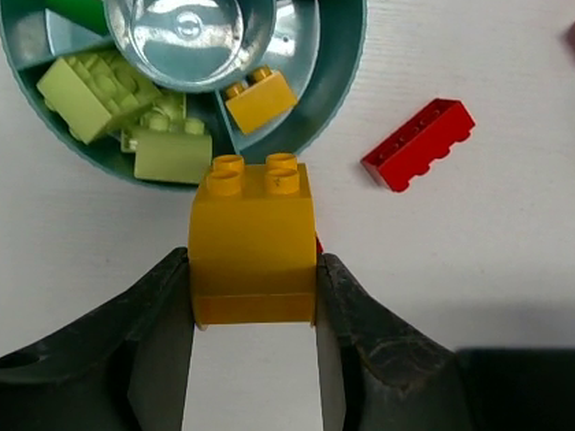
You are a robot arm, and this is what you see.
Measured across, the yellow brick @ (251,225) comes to 34 mm.
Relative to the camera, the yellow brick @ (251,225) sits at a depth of 148 mm.
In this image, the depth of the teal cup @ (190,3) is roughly 278 mm.
